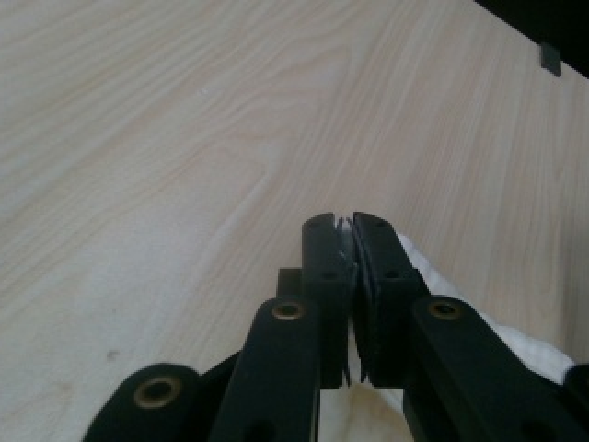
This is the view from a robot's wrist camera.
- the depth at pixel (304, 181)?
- Close to 19.4 centimeters.
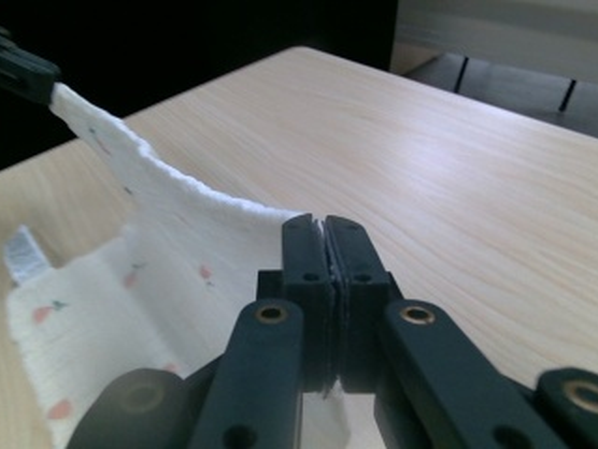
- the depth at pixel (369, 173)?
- Close to 40.9 centimeters.
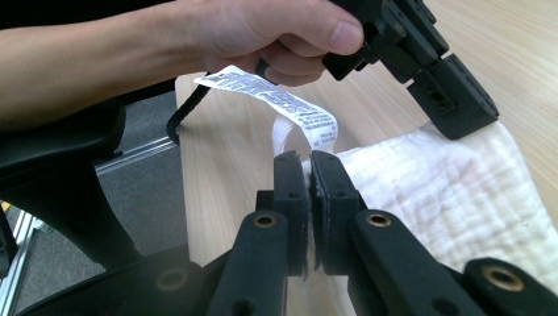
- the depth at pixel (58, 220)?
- Close to 32.9 centimeters.
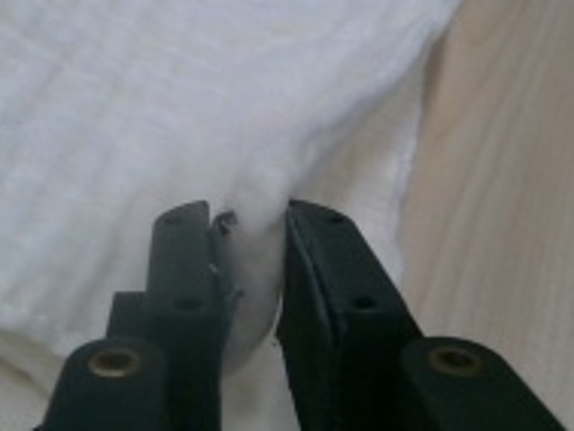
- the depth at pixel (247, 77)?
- Close to 14.9 centimeters.
